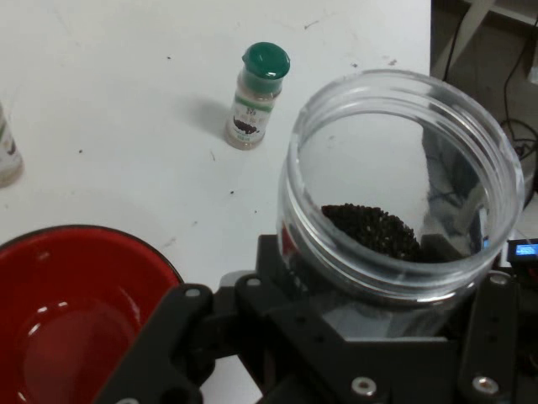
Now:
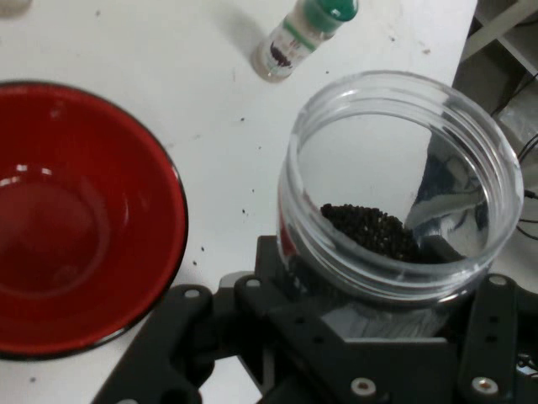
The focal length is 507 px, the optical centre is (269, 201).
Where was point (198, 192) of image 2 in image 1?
[208, 273]
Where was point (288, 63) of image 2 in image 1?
[254, 129]
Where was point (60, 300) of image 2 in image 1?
out of view
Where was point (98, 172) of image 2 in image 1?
[108, 290]
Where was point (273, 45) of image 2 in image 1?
[235, 119]
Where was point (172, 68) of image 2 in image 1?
[155, 172]
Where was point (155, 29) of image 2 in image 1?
[131, 144]
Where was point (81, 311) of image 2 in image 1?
out of view
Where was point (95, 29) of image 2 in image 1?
[78, 165]
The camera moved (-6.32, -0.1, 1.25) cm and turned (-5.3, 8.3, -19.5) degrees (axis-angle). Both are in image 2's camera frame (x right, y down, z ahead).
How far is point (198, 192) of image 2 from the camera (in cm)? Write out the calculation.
In image 1: (208, 273)
Lens distortion: small
Corrected for the turn = (208, 273) rotated by (5.3, -8.3, 19.5) degrees = (120, 190)
Shift in x = 120 - 198 = -78 px
Pixels from centre = 120 - 269 = -149 px
Depth = (focal length * move right - pixels from centre * move ahead) / shift = (507 * (-6.32) - (-149) * 1.25) / (-78) = (-3204.24 - (-186.25)) / (-78) = -3017.99 / (-78) = 38.7 cm
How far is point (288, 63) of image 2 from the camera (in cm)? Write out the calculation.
In image 1: (254, 129)
Lens distortion: small
Corrected for the turn = (254, 129) rotated by (5.3, -8.3, 19.5) degrees = (214, 67)
Shift in x = 214 - 288 = -74 px
Pixels from centre = 214 - 269 = -55 px
Depth = (focal length * move right - pixels from centre * move ahead) / shift = (507 * (-6.32) - (-55) * 1.25) / (-74) = (-3204.24 - (-68.75)) / (-74) = -3135.49 / (-74) = 42.4 cm
